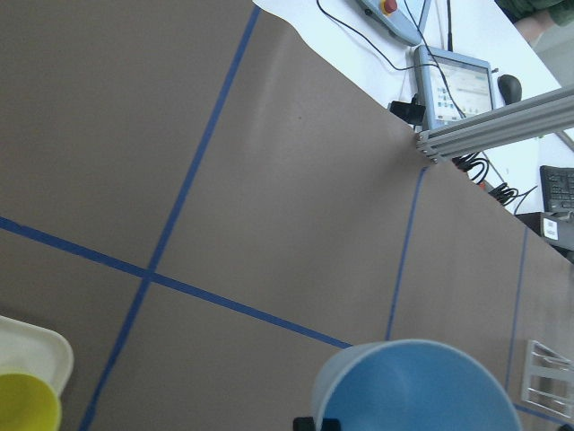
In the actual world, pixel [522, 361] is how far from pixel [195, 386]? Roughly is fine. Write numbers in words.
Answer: thirty inches
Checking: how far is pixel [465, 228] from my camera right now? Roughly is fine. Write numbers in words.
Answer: thirty-three inches
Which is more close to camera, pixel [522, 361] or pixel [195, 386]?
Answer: pixel [195, 386]
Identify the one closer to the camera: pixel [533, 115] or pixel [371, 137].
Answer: pixel [533, 115]
